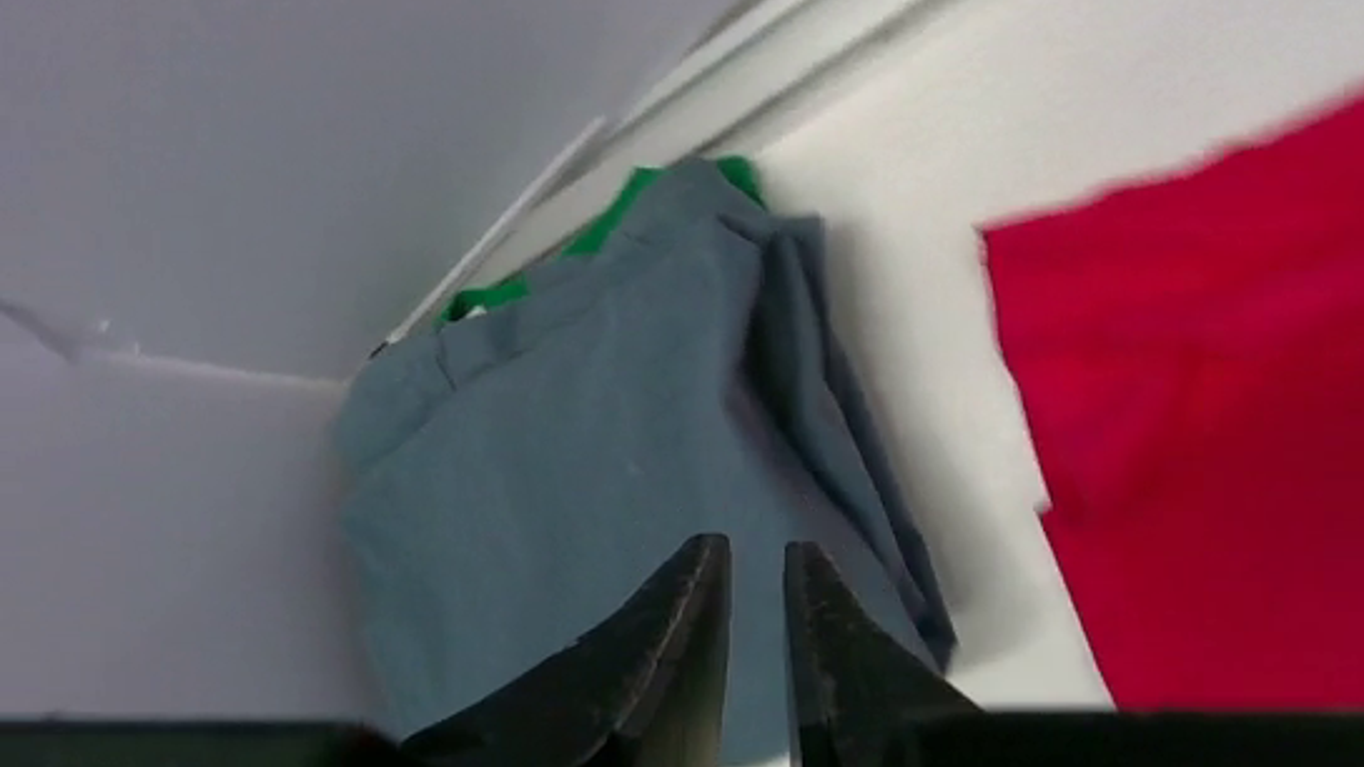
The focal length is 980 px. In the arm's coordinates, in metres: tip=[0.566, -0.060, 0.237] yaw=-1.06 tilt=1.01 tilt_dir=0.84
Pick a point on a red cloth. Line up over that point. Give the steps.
Red cloth: pixel (1307, 362)
Where the gripper would land: (1061, 521)
Gap right in the picture: about 0.076 m
Gap up in the picture: about 0.049 m
Picture right, in the arm's axes = (cos(yaw), sin(yaw)) = (cos(-1.06), sin(-1.06)) = (0.489, -0.872)
Picture up, in the arm's axes = (-sin(yaw), cos(yaw)) = (0.872, 0.489)
Move = gap right * picture right + gap up * picture up = 0.076 * (0.489, -0.872) + 0.049 * (0.872, 0.489) = (0.080, -0.042) m
New position = tip + move = (0.566, -0.060) + (0.080, -0.042) = (0.646, -0.102) m
Distance to move = sqrt(0.080^2 + (-0.042)^2) = 0.090 m
Lined up already (within 0.02 m)? 0.090 >= 0.02, so no
